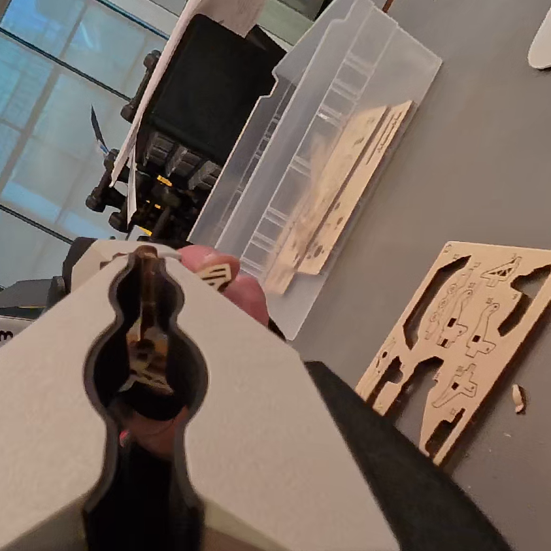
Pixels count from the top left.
Looking at this photo, what's the depth of point (465,78) (inches)? Roughly is fine.
17 inches.
From the camera, how far is point (338,421) (inches)? Roughly is fine.
3 inches.
Need depth of point (160,72) from the camera. Use inches. Roughly is fine.
27 inches.
Find the depth of point (208,276). Use inches. Roughly is fine.
8 inches.
Which has more distance from the camera: point (311,119) or point (353,338)?
Point (311,119).
